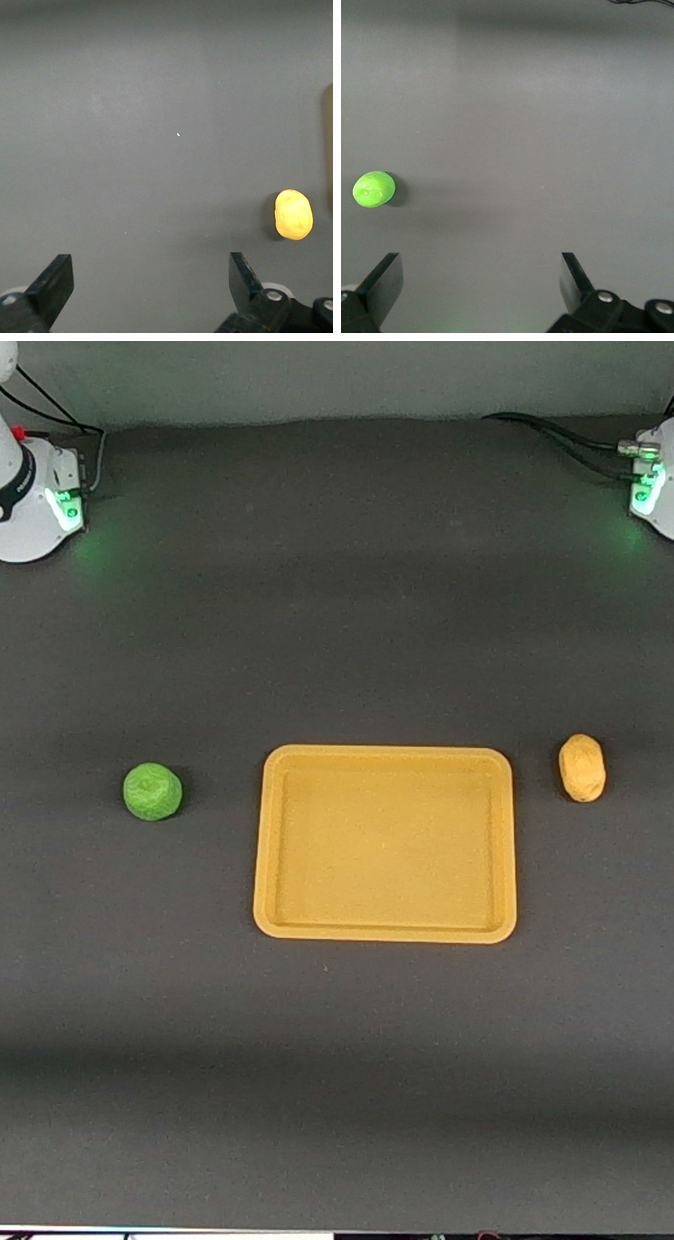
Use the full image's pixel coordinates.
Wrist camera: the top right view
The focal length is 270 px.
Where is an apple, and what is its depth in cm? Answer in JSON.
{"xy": [374, 188], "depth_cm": 52.6}
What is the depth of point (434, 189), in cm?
59.1
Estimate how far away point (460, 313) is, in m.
0.65
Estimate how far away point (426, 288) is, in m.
0.64
